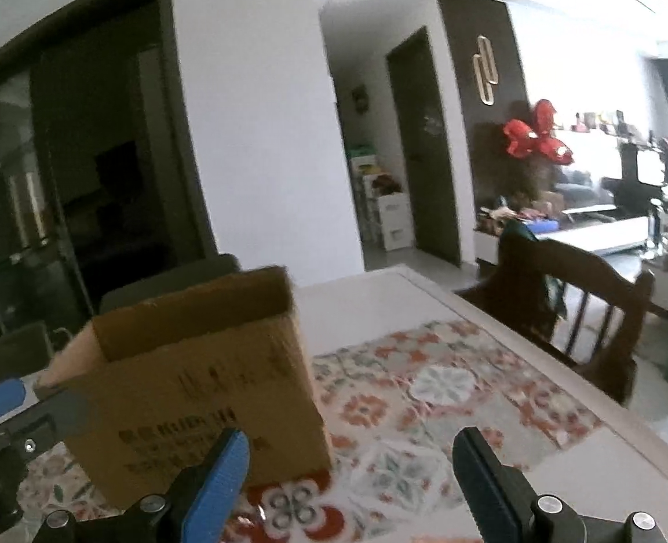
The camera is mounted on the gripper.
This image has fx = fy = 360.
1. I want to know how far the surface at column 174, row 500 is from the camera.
About 0.07 m.
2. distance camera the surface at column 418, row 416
About 0.32 m.
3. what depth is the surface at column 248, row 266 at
About 1.48 m.
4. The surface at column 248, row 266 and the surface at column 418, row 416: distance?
About 1.25 m.
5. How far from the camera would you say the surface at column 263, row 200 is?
About 1.43 m.
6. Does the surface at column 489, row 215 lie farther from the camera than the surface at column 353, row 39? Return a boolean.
False
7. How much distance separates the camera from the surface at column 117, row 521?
About 0.06 m.
